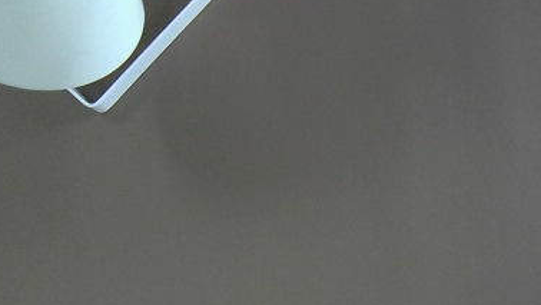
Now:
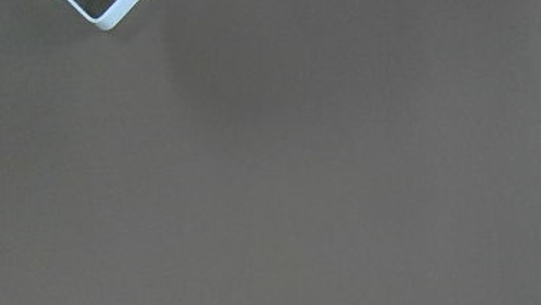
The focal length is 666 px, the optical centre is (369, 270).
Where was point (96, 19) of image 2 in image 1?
[92, 104]
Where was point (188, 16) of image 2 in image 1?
[181, 105]
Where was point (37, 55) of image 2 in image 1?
[32, 131]
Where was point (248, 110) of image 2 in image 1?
[233, 198]
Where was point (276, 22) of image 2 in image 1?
[267, 116]
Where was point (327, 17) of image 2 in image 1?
[315, 115]
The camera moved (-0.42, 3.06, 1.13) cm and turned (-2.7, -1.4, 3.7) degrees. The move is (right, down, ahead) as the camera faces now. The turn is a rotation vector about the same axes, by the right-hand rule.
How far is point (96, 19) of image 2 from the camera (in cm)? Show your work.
In image 1: (92, 104)
Lens distortion: small
With the camera's turn undone = (92, 104) rotated by (2.7, 1.4, -3.7) degrees = (97, 90)
Shift in y = 90 - 19 = 71 px
Pixels from centre = 90 - 270 = -180 px
Depth = (focal length * move down - pixels from centre * move ahead) / shift = (666 * 3.06 - (-180) * 1.13) / 71 = (2037.96 - (-203.4)) / 71 = 2241.36 / 71 = 31.6 cm
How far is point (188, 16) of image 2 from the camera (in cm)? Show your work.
In image 1: (181, 105)
Lens distortion: small
With the camera's turn undone = (181, 105) rotated by (2.7, 1.4, -3.7) degrees = (185, 85)
Shift in y = 85 - 16 = 69 px
Pixels from centre = 85 - 270 = -185 px
Depth = (focal length * move down - pixels from centre * move ahead) / shift = (666 * 3.06 - (-185) * 1.13) / 69 = (2037.96 - (-209.05)) / 69 = 2247.01 / 69 = 32.6 cm
